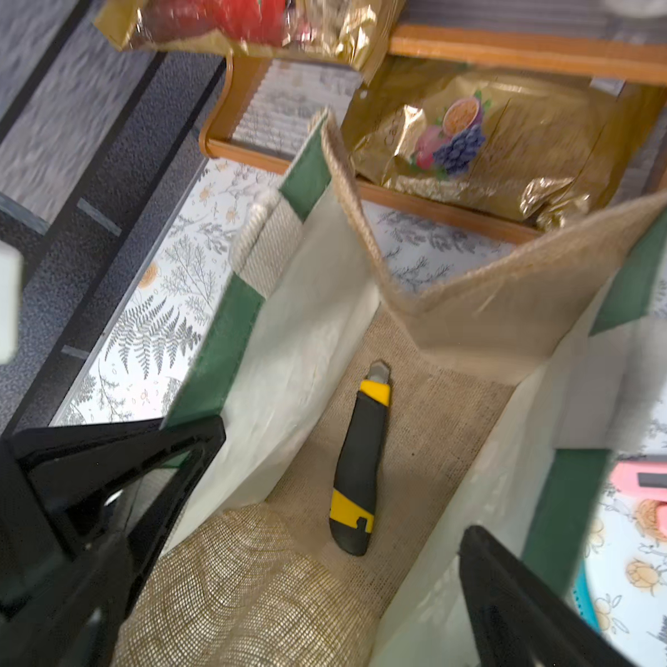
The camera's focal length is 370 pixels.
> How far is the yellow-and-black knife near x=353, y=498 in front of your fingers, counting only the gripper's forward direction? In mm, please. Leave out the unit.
170
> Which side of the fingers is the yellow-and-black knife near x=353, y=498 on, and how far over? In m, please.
0.053 right
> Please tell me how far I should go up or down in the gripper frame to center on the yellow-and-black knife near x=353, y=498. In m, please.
0.175 down
